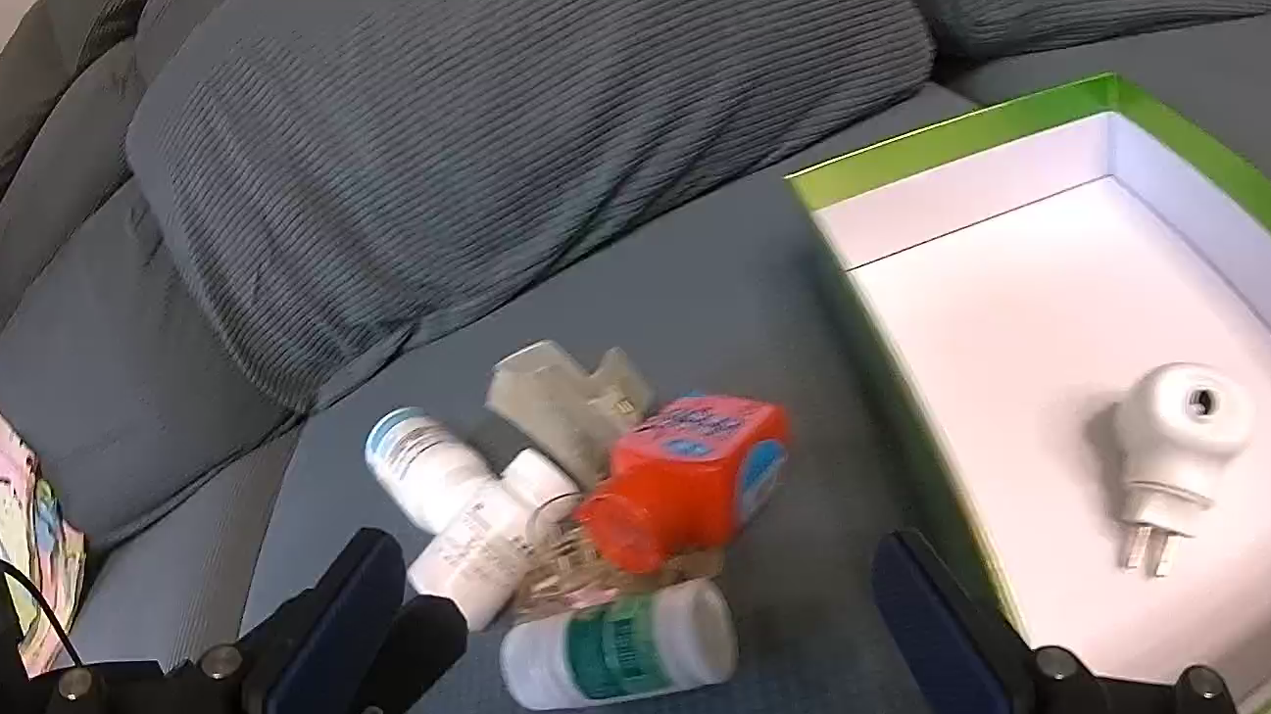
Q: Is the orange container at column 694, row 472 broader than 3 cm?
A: yep
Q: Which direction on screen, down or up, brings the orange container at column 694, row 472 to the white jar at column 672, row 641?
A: down
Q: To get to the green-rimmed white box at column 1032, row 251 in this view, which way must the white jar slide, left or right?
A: right
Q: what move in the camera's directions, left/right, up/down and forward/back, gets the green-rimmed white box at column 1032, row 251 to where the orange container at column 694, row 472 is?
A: 18.0 cm to the left, then 9.5 cm down, then 5.2 cm back
